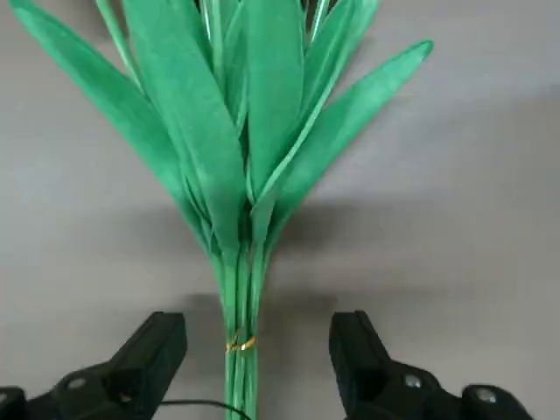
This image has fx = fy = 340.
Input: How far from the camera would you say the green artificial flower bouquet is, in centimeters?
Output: That's 11.7 cm.
